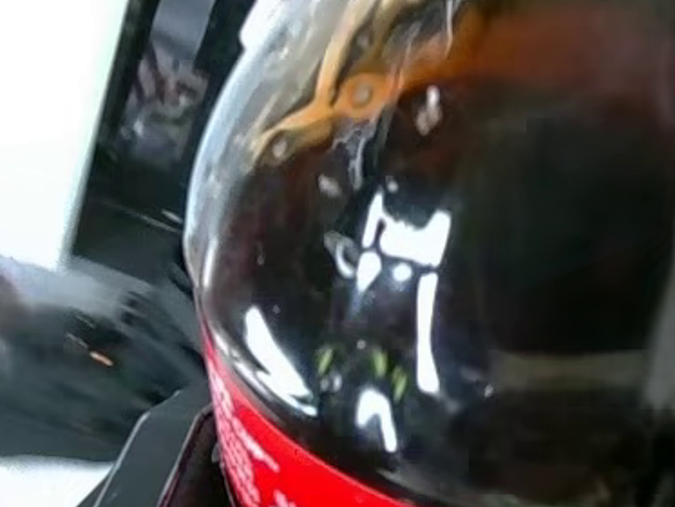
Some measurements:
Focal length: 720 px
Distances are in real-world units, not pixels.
How far off is the spot at (127, 459) from the spot at (196, 459)? Reply in plain English.
approx 6 mm
Is the spot at (127, 459) more than 200 mm from where the picture was taken? Answer yes or no.
No
What's the camera depth reading for the spot at (196, 459)? Reply in plain English.
Depth: 70 mm.
Quick one: depth of the spot at (116, 466)? Reply in plain English.
About 68 mm from the camera.
Find the distance between the spot at (98, 502) and the camera. Reply in plain English.
65 mm or so.
